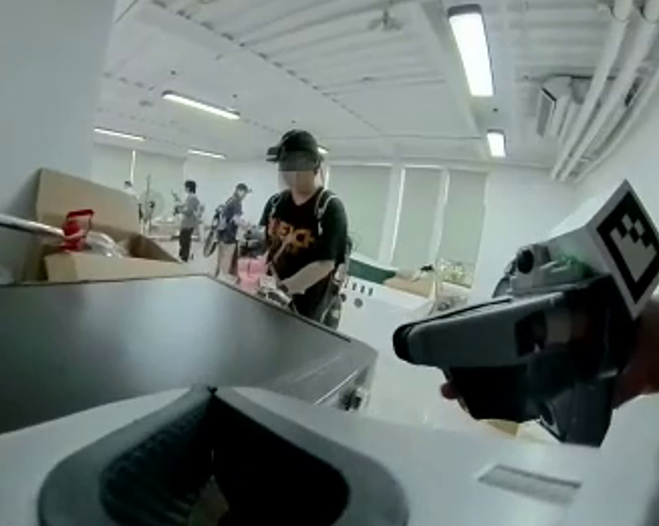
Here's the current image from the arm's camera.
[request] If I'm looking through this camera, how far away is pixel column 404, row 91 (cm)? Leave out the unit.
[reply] 355.1
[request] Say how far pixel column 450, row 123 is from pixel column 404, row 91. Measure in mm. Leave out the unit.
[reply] 1177
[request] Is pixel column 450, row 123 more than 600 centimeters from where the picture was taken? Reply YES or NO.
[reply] NO
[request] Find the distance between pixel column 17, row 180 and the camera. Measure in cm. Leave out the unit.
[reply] 88.0
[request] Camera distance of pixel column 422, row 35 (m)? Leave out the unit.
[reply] 1.971
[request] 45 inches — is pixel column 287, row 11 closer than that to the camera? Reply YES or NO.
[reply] NO
